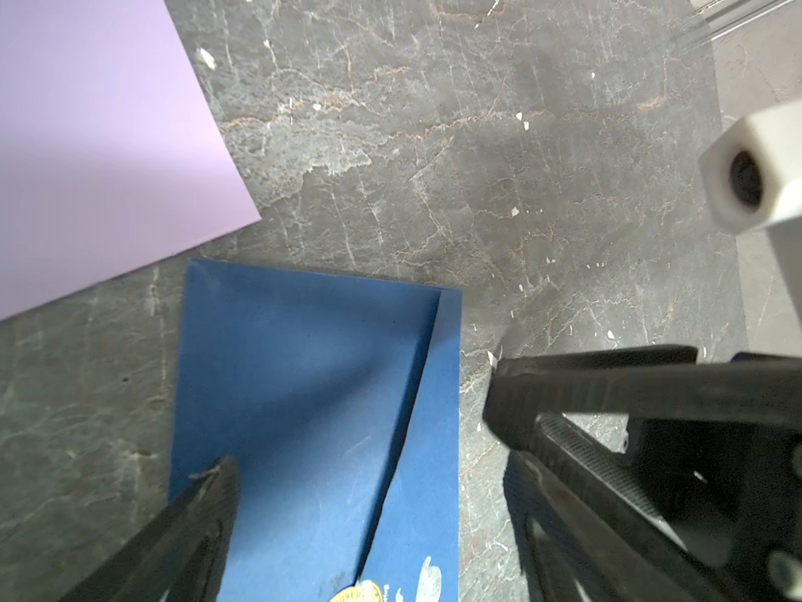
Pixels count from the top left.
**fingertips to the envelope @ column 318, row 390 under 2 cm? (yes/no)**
No.

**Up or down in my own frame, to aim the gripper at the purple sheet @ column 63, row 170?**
Up.

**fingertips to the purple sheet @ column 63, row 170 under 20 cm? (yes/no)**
Yes.

